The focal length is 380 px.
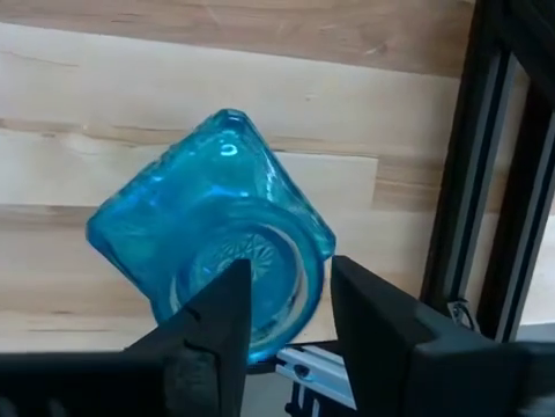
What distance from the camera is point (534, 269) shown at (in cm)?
30.5

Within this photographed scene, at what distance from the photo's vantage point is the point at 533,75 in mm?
197

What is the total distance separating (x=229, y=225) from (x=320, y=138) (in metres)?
0.134

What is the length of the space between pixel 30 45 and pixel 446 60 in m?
0.236

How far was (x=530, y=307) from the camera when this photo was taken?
31.4cm

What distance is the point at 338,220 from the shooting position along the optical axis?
0.809ft

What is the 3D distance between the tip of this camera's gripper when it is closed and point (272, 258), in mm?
7

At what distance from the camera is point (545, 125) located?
0.253m

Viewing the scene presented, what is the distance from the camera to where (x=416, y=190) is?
0.258 meters

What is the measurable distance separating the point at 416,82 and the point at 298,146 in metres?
0.085

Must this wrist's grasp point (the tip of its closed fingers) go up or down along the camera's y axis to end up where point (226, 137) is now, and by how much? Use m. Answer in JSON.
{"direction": "up", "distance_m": 0.041}

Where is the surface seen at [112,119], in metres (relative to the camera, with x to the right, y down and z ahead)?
(-0.087, -0.047, 0.192)

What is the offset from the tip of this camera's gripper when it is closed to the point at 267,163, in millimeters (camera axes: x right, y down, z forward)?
(-7, -33, 12)

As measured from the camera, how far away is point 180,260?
0.369 feet

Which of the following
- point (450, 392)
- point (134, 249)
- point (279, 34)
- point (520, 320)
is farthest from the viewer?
point (520, 320)

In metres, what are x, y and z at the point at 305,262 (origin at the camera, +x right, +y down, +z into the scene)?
(0.008, 0.016, 0.111)

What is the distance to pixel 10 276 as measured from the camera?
19.6 cm

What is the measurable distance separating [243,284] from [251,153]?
49mm

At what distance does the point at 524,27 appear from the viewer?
0.662 feet

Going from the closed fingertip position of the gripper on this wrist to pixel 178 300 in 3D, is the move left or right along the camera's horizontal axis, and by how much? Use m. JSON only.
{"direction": "left", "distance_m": 0.034}

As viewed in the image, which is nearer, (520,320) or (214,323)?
(214,323)

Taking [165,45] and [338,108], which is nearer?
[165,45]

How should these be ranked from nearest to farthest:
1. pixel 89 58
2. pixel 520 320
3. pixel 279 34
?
pixel 89 58 < pixel 279 34 < pixel 520 320

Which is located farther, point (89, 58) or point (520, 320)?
point (520, 320)

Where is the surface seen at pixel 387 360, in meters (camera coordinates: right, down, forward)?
(0.020, 0.028, 0.071)

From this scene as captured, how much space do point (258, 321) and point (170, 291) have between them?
29 millimetres

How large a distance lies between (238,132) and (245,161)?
0.033 ft
